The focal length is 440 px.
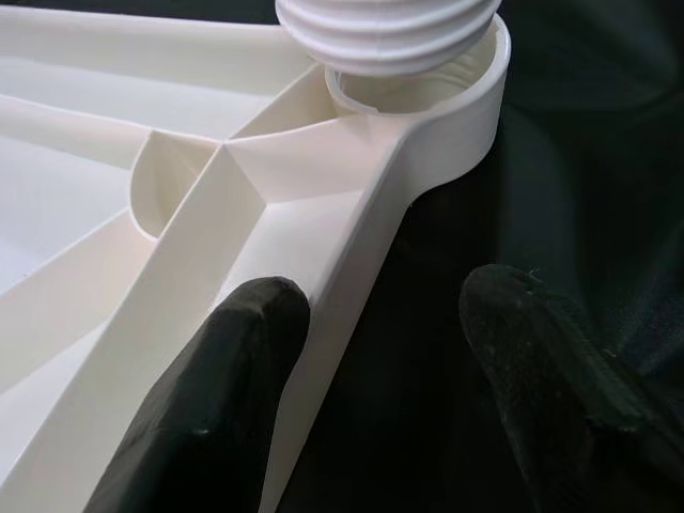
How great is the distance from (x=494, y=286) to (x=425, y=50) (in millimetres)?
51

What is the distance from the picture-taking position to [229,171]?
0.146 m

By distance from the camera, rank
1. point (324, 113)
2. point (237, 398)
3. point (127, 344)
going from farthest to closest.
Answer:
point (324, 113) → point (127, 344) → point (237, 398)

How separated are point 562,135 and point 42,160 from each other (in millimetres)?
229

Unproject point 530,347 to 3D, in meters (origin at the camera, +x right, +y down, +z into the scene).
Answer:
(0.030, 0.014, 0.068)

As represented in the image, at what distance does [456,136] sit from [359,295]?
55 millimetres

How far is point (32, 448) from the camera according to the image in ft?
0.324

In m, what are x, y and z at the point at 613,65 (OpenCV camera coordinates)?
(0.097, -0.069, 0.155)

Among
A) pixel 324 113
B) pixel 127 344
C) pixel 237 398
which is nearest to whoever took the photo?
pixel 237 398

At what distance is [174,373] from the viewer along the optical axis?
0.064 meters

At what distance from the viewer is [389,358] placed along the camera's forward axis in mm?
119

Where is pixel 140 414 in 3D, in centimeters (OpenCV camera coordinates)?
(-2.8, 2.2, 6.1)

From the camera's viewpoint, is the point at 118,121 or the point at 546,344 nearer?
the point at 546,344

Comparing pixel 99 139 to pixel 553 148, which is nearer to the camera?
pixel 553 148

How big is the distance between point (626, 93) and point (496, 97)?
0.058m

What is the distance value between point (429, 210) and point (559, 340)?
7.9 cm

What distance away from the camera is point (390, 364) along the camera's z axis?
117 millimetres

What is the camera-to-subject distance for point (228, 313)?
7.5cm

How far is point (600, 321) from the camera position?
0.359ft

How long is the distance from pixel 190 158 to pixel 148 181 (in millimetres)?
17

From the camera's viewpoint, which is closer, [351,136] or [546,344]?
[546,344]

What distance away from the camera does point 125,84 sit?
21.4 centimetres

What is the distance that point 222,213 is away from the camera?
14.5 cm
